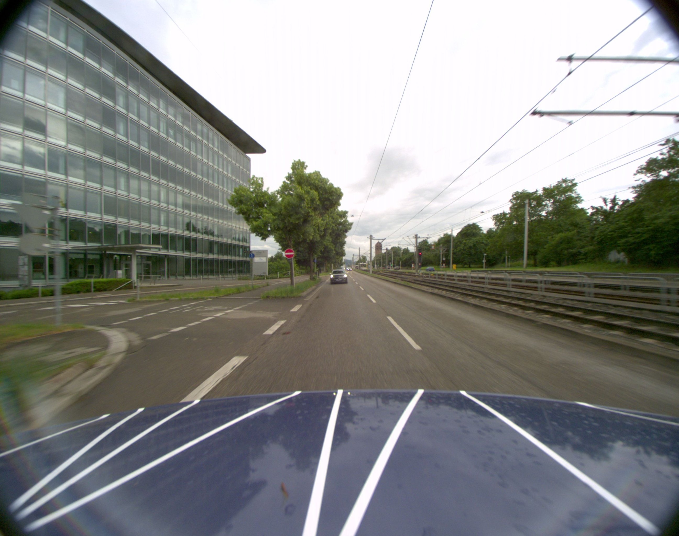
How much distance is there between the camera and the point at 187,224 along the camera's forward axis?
1855 inches

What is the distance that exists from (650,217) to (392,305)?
2742 centimetres

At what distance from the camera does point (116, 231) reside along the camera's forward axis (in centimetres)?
2963

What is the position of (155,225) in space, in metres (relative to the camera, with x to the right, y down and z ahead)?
(-26.98, -6.59, 34.70)

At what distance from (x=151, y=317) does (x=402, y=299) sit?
10.3 metres

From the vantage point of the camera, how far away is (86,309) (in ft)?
40.2

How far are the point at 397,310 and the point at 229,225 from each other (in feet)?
168

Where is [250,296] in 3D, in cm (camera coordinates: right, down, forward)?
(-573, 166, 1511)

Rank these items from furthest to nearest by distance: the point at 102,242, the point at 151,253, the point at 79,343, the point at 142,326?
the point at 151,253 → the point at 102,242 → the point at 142,326 → the point at 79,343

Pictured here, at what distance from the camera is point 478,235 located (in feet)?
250

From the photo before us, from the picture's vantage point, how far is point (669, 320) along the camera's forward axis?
617 centimetres

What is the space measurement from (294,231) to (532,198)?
50277 millimetres

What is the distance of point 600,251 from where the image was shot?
28.9 meters

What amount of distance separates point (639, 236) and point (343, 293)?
2677 centimetres

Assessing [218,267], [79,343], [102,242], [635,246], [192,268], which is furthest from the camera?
[218,267]

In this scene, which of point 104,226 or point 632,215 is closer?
point 632,215

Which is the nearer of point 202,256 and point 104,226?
point 104,226

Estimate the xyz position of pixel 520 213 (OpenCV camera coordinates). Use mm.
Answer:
(35110, -11188, 46488)

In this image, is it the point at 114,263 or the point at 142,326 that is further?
the point at 114,263

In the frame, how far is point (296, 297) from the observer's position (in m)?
13.0

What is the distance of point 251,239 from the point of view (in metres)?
59.2

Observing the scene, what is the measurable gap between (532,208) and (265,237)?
50.9 metres

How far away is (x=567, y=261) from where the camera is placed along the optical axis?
36724mm
